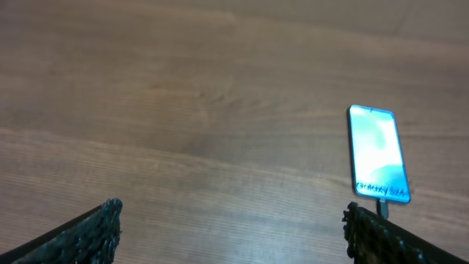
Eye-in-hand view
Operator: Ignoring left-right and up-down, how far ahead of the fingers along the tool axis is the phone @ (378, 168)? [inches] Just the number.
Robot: 8.5
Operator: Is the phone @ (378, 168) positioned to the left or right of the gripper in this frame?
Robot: right
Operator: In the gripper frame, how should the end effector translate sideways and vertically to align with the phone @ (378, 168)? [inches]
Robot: 8.2 right / 4.9 down
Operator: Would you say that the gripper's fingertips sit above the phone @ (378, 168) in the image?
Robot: no
